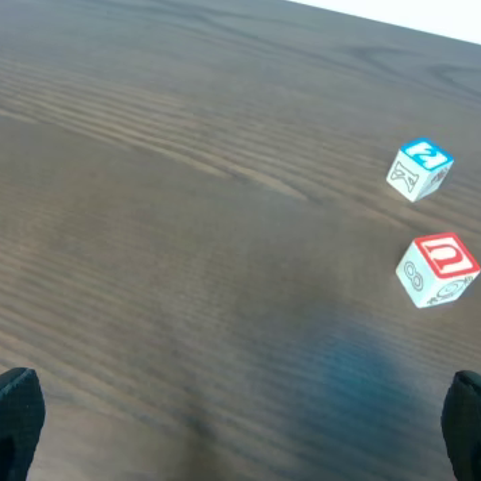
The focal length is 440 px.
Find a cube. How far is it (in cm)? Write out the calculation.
Location: (423, 161)
Edges: (401, 193), (436, 144)
Apparent size = sqrt((436 - 401)^2 + (193 - 144)^2) = 60 px
Actual size ≈ 4.2 cm
Depth = focal length * actual size / apparent size = 440 * 4.2 / 60 = 30.8 cm
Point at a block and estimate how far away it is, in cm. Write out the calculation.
Location: (439, 269)
Edges: (407, 290), (465, 247)
Apparent size = sqrt((465 - 407)^2 + (290 - 247)^2) = 72 px
Actual size ≈ 4.1 cm
Depth = focal length * actual size / apparent size = 440 * 4.1 / 72 = 25.1 cm
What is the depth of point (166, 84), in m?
0.40
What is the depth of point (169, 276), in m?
0.26
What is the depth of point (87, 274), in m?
0.26
